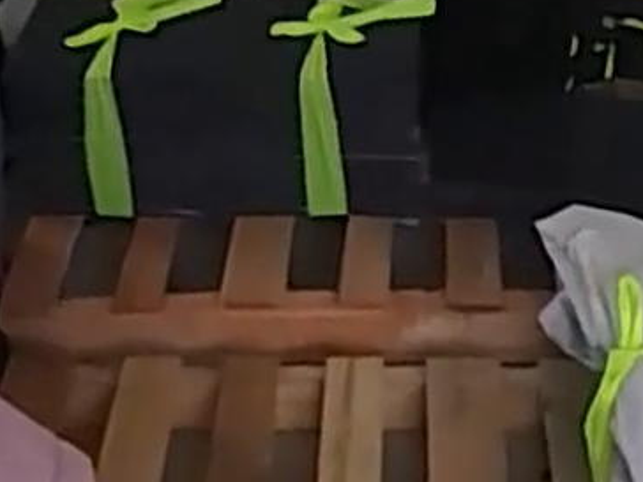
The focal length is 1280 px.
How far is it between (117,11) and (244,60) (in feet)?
0.64

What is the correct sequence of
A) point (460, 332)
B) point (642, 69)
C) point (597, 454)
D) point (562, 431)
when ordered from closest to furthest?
point (597, 454)
point (562, 431)
point (460, 332)
point (642, 69)

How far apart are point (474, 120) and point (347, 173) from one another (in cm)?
48.5

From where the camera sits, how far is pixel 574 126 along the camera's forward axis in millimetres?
2198

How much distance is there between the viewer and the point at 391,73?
186.2 centimetres

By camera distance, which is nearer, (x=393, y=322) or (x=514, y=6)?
(x=393, y=322)

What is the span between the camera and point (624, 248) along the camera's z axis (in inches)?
56.14

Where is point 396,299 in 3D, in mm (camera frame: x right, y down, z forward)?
(105, 81, 1778)

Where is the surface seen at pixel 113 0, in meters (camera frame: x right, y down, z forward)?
(-0.295, -0.344, 1.889)

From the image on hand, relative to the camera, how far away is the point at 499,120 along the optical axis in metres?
2.26

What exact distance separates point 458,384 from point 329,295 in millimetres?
228

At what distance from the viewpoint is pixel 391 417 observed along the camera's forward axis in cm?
167.2

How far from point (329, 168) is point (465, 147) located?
0.52 m

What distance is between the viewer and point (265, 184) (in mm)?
1866

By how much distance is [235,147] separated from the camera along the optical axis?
1867 mm

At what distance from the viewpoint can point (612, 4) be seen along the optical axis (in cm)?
211.3

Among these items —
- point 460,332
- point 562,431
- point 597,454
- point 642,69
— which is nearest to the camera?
point 597,454

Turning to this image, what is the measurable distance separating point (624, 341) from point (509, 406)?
1.057 ft

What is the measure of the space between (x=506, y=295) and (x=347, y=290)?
219mm

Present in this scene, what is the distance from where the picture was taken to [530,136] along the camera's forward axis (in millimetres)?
2250

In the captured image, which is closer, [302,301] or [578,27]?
[302,301]

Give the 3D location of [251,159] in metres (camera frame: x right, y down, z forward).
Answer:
(-0.098, -0.116, 1.868)

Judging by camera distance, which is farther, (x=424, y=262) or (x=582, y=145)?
(x=582, y=145)
